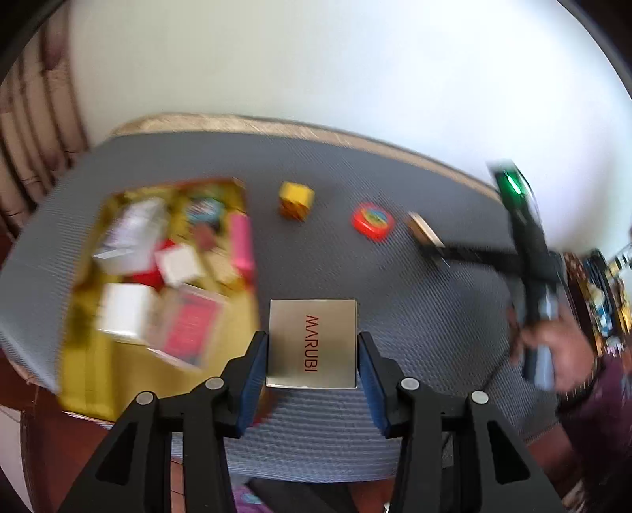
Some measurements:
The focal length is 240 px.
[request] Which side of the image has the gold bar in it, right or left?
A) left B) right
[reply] B
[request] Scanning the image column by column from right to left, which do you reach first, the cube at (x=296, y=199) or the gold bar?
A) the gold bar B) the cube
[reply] A
